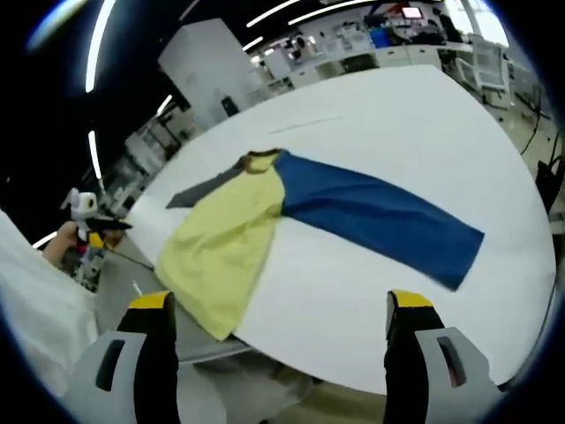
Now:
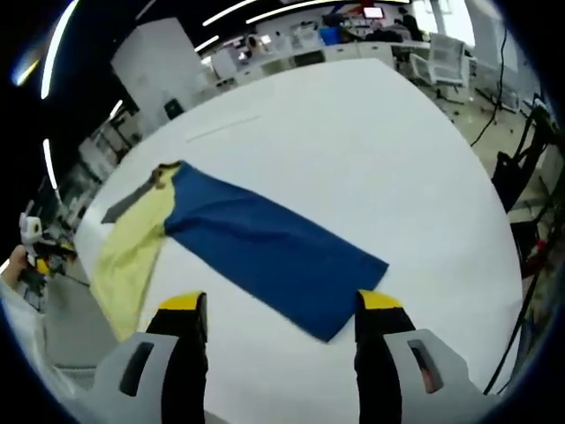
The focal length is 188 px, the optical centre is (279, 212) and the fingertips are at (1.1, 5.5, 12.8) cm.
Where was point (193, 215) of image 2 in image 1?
[318, 196]
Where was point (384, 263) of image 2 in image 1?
[480, 234]
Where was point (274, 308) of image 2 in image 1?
[416, 269]
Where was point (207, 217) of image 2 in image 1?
[340, 198]
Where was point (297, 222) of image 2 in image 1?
[420, 203]
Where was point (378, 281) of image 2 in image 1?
[478, 248]
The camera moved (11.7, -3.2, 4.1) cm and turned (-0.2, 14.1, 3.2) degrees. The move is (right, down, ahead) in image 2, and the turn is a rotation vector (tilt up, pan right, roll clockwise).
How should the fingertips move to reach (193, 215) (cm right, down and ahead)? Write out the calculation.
Match in image 1: (318, 196)
Lens distortion: too large to triangulate
Depth ~ 26.9 cm
Right of the camera ~ -13.3 cm
Down from the camera ~ 0.4 cm
From the fingertips = (right, down, depth) - fingertips = (-13.3, 0.4, 26.9) - (1.1, 5.5, 12.8) = (-14.4, -5.1, 14.1) cm
Between the fingers? no
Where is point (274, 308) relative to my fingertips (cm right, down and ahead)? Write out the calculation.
Match in image 1: (416, 269)
Lens distortion: too large to triangulate
Depth ~ 15.5 cm
Right of the camera ~ -0.5 cm
Down from the camera ~ 8.8 cm
From the fingertips = (right, down, depth) - fingertips = (-0.5, 8.8, 15.5) - (1.1, 5.5, 12.8) = (-1.6, 3.3, 2.7) cm
Between the fingers? no
